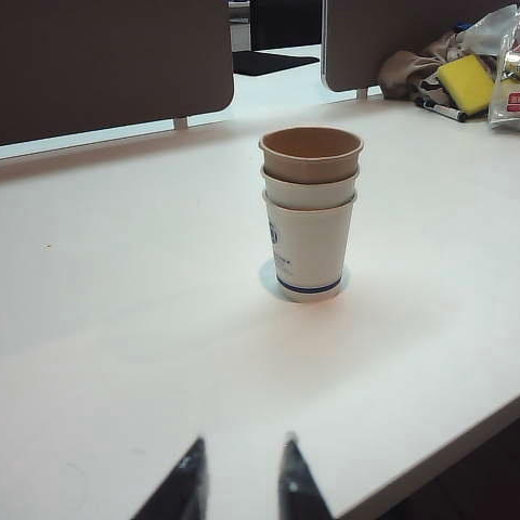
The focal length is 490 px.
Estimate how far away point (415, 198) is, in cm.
57.3
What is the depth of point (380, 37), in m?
0.973
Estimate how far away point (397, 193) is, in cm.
58.7
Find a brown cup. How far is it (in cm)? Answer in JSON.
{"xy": [321, 146], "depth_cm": 38.5}
